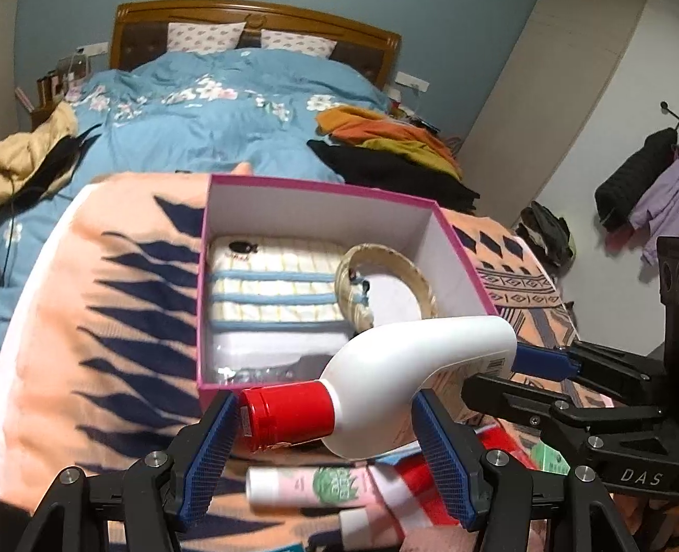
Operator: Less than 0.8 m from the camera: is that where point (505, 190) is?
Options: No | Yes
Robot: No
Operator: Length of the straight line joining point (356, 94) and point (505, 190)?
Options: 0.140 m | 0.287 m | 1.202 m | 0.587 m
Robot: 1.202 m
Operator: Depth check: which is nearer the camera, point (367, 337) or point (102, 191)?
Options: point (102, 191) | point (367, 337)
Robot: point (367, 337)
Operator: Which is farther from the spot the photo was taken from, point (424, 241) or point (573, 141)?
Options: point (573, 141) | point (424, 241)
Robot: point (573, 141)
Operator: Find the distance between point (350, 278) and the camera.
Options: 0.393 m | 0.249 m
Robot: 0.393 m
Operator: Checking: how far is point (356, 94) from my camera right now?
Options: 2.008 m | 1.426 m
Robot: 1.426 m
